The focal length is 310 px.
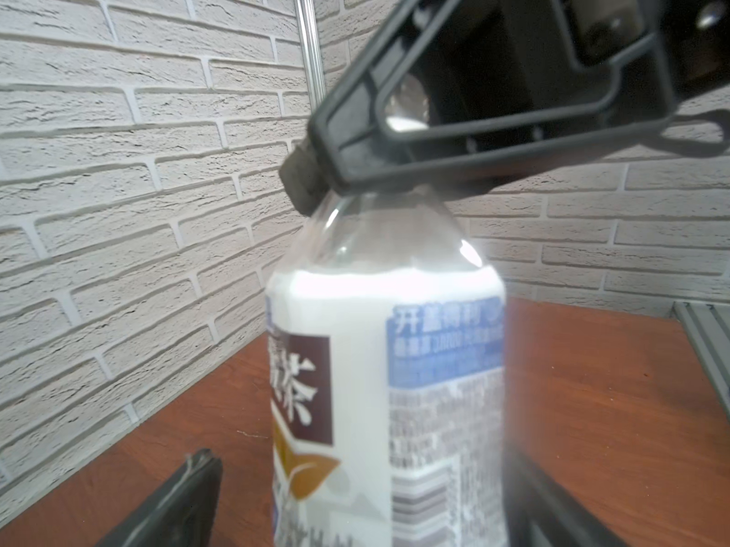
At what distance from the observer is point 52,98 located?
1.284 ft

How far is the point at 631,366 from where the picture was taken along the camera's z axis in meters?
0.446

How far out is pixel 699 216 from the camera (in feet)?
1.641

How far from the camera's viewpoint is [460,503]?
0.232 feet

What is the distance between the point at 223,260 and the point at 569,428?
2.016ft

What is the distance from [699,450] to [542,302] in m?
0.309

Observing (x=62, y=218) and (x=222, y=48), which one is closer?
(x=62, y=218)

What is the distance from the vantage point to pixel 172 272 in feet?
1.737

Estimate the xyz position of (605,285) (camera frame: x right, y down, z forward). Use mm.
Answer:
(461, 22, 598)

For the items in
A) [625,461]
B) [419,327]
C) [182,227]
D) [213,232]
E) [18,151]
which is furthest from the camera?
[213,232]

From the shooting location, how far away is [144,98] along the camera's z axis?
474 millimetres

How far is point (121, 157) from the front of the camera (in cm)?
45.6

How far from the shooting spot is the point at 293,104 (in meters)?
0.714

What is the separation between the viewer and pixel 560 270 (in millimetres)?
630

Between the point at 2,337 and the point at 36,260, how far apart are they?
0.312 ft

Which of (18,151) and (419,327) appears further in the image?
(18,151)

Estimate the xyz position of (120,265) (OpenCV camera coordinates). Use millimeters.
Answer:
(-377, -10, 465)

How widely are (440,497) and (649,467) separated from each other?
405mm

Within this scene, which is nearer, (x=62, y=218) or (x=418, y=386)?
(x=418, y=386)

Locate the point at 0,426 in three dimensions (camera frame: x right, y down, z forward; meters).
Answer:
(-0.460, 0.181, 0.370)

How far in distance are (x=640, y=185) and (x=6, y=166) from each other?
2.954ft

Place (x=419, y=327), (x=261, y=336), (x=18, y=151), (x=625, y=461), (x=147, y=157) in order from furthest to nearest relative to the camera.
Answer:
(x=261, y=336)
(x=147, y=157)
(x=18, y=151)
(x=625, y=461)
(x=419, y=327)

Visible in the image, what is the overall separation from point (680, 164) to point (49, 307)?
93.7cm
